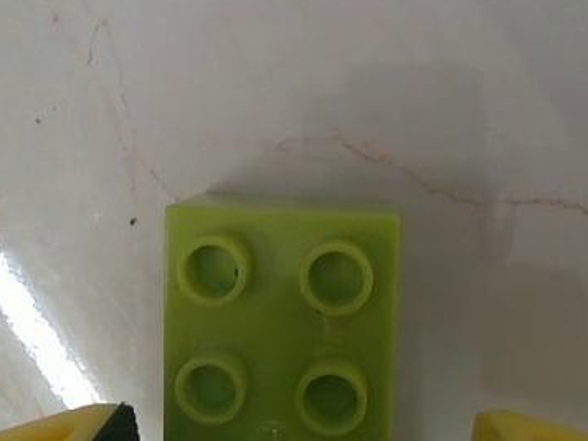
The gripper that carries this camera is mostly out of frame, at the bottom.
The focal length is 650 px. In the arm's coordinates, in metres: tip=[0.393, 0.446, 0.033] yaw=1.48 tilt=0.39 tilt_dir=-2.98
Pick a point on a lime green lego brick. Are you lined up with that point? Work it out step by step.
Lime green lego brick: at (279, 385)
Where the gripper would land: (305, 435)
Gap right in the picture ≈ -0.003 m
Gap up in the picture ≈ 0.009 m
Picture right, in the arm's axes = (cos(yaw), sin(yaw)) = (cos(1.48), sin(1.48)) = (0.091, 0.996)
Picture up, in the arm's axes = (-sin(yaw), cos(yaw)) = (-0.996, 0.091)
Move = gap right · picture right + gap up · picture up = -0.003 · (0.091, 0.996) + 0.009 · (-0.996, 0.091) = (-0.009, -0.002) m
New position = tip + move = (0.393, 0.446) + (-0.009, -0.002) = (0.384, 0.444) m
Length of the move = √((-0.009)² + (-0.002)²) = 0.009 m
Lined up (within 0.02 m)? 0.009 < 0.02, so yes
